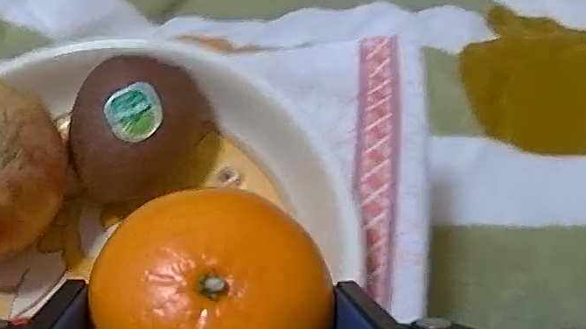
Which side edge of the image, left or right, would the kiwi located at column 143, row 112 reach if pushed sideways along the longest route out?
right
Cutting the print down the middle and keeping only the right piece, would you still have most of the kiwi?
no
